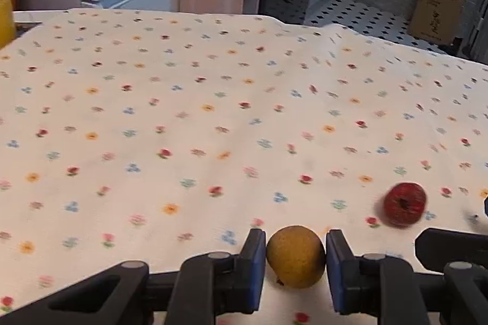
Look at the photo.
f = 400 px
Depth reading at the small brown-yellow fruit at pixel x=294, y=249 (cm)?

14.7 cm

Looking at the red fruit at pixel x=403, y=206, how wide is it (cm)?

2.4 cm

